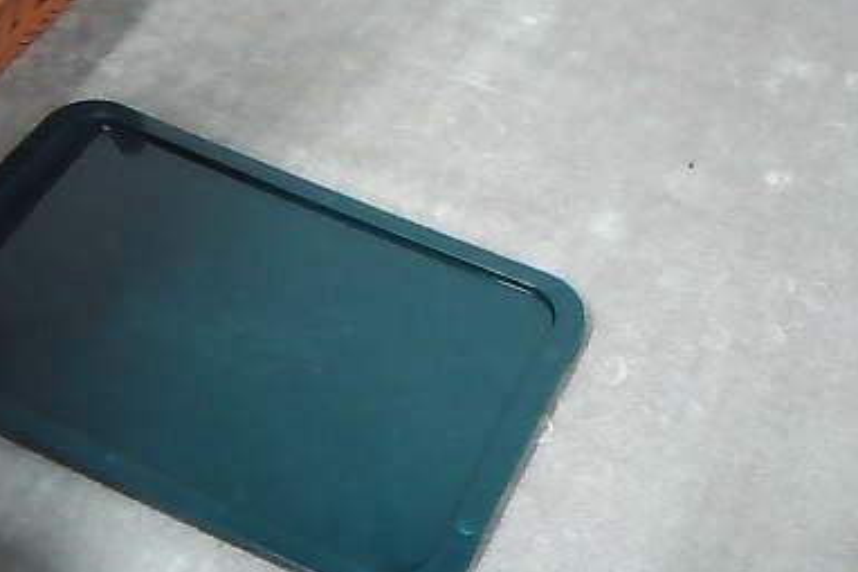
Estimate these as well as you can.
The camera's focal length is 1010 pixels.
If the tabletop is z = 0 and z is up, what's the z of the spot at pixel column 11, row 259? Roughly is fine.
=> 0 cm
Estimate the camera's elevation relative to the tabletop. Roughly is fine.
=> 35 cm
